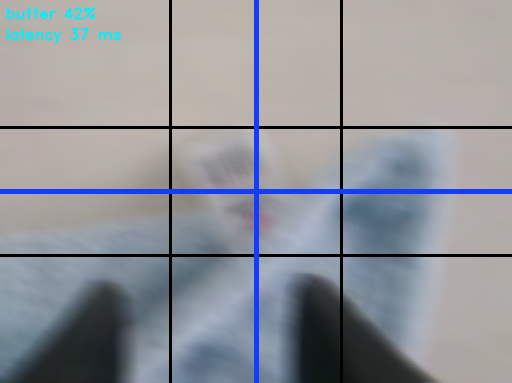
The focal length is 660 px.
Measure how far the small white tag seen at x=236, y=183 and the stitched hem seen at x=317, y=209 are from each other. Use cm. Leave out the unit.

2.9

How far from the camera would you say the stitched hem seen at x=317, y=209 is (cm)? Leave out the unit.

23.0

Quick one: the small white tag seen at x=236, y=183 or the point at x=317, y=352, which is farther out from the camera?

small white tag seen at x=236, y=183

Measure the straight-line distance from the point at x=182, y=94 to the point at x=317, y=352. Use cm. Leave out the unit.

15.5

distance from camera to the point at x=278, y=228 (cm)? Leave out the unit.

22.8

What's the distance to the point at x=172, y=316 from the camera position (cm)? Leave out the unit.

22.3

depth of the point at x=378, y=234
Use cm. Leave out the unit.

23.1

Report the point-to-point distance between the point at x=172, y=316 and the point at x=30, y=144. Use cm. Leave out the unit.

8.0

